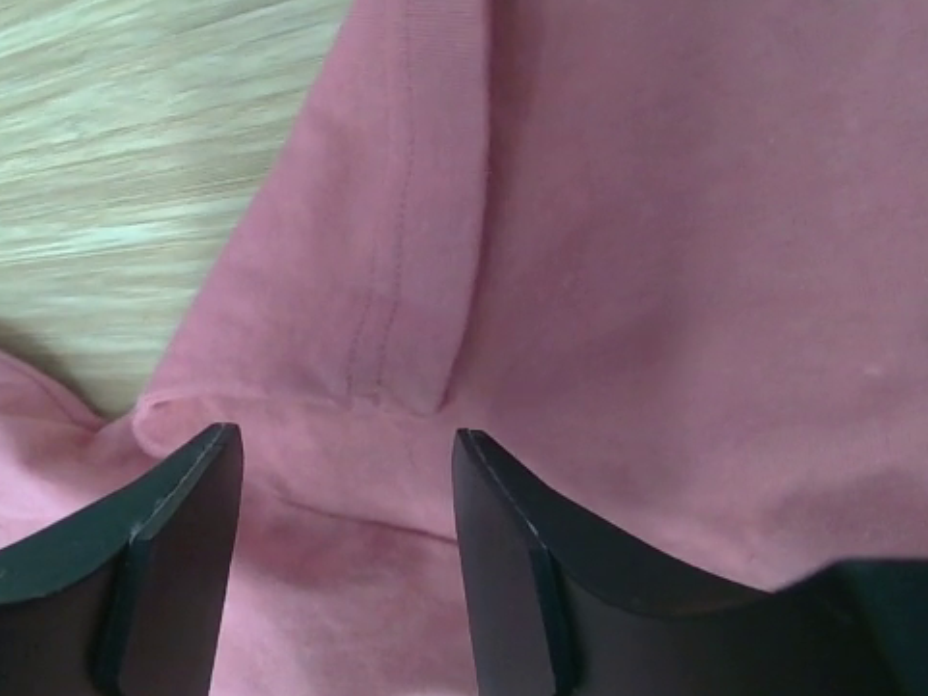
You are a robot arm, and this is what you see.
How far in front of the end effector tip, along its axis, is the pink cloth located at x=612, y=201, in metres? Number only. 0.025
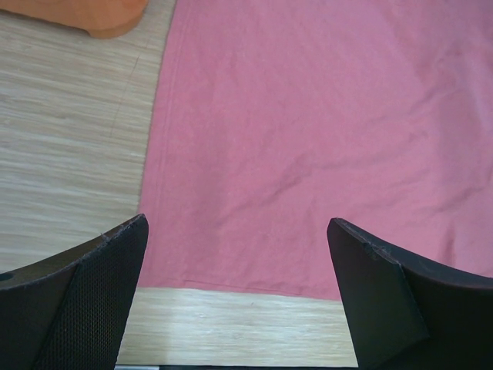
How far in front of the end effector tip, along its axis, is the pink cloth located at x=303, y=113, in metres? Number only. 0.244
